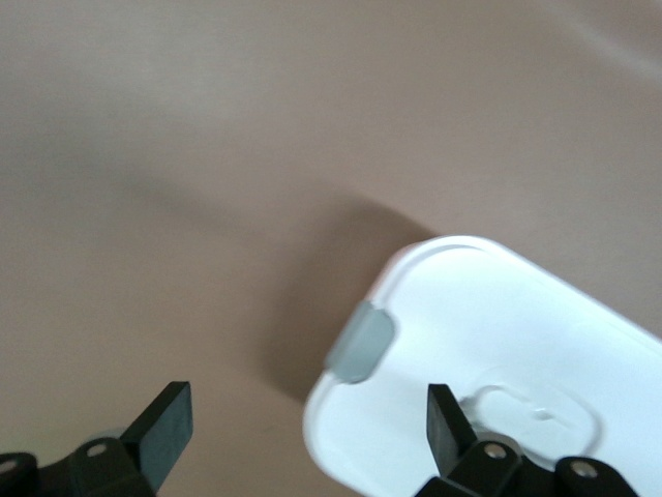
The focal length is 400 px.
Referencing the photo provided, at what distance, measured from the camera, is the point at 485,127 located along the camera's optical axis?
430 mm

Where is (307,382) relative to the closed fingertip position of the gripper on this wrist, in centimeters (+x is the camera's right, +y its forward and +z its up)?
(-2.2, 32.1, -9.5)

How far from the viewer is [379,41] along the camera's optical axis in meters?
0.41

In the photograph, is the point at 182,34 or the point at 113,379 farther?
the point at 113,379

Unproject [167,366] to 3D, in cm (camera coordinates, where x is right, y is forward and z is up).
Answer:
(-20.2, 48.1, -13.6)

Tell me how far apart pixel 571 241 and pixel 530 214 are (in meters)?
0.06

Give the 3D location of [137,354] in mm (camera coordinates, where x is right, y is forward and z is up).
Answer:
(-237, 479, -122)

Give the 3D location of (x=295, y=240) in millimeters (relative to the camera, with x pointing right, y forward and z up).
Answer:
(-44, 453, 14)

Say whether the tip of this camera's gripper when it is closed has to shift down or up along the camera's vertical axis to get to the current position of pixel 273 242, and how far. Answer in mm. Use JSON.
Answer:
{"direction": "up", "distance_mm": 74}

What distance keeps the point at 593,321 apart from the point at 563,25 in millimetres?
308

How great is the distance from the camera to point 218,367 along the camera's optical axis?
0.48 m

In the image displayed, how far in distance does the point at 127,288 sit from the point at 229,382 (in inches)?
6.42

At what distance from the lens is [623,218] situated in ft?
1.47

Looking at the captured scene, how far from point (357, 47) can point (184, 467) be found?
0.54m

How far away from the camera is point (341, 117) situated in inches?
16.87

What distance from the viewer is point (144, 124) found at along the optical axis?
1.411ft

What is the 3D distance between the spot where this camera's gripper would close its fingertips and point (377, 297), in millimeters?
155

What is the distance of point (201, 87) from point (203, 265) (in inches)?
7.62

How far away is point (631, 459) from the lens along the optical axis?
13.08 inches

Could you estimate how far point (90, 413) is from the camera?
1.617 feet

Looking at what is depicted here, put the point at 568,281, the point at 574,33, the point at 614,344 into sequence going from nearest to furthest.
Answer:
1. the point at 614,344
2. the point at 574,33
3. the point at 568,281

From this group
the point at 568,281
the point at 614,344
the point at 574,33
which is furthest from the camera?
the point at 568,281

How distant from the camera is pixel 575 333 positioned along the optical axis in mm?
313

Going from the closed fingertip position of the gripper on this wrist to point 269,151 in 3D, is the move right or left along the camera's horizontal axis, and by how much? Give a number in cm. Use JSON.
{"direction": "left", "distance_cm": 6.0}

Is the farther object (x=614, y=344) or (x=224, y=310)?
(x=224, y=310)

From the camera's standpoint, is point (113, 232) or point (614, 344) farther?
point (113, 232)

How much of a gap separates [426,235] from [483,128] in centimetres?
12.9
